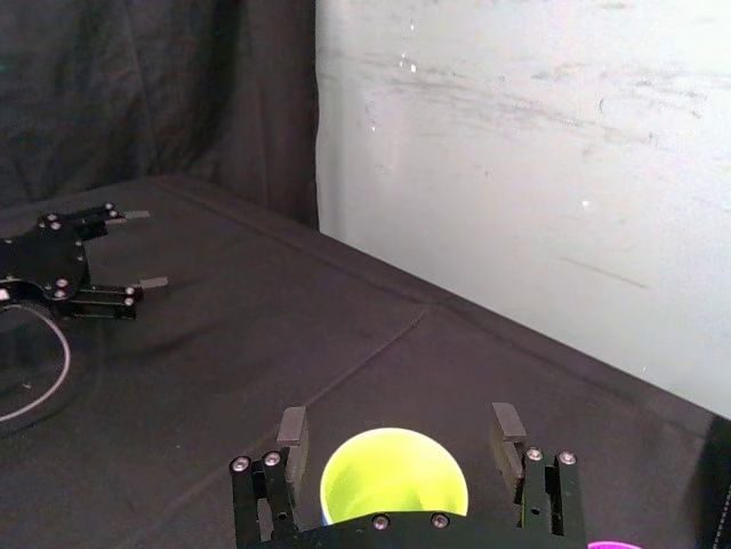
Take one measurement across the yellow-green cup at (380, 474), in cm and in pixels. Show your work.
Actual span ~ 6.2 cm
Edges: (321, 478), (460, 469)
Span in the image = sqrt((460 - 321)**2 + (478 - 469)**2) = 139 px
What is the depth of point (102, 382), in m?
0.367
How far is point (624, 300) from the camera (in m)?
0.625
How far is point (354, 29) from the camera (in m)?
0.773
